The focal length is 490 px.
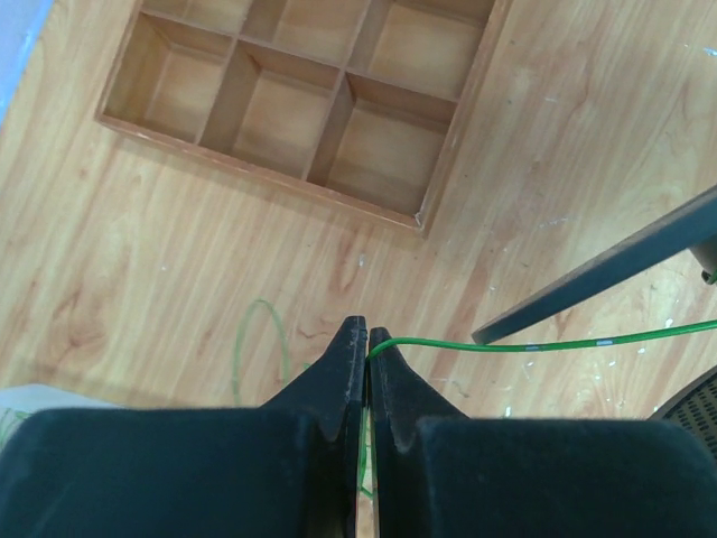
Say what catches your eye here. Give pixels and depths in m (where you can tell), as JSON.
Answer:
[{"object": "cable", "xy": [580, 342]}, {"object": "divided tray", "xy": [268, 176], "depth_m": 0.334}]

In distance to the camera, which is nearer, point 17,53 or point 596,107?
point 596,107

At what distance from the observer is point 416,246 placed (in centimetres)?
36.0

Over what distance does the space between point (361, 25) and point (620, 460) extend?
0.35 m

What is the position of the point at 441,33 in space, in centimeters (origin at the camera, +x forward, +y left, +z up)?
(36.5, -6.3, 17.9)

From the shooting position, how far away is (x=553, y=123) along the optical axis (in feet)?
1.14

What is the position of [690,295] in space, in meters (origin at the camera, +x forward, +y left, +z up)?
(0.322, -0.227, -0.018)

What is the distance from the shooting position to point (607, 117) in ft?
1.12

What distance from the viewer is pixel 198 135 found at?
0.35m

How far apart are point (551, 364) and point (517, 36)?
24.3cm

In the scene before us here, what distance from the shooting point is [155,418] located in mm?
34

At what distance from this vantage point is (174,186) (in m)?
0.40

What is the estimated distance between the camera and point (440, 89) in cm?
36.2

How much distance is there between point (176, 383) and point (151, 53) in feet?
0.87

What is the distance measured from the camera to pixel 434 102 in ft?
1.07

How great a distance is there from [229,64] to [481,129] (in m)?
0.19

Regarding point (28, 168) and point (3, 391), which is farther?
point (28, 168)

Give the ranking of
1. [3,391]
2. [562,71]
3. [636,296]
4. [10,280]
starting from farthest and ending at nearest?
[10,280], [3,391], [562,71], [636,296]
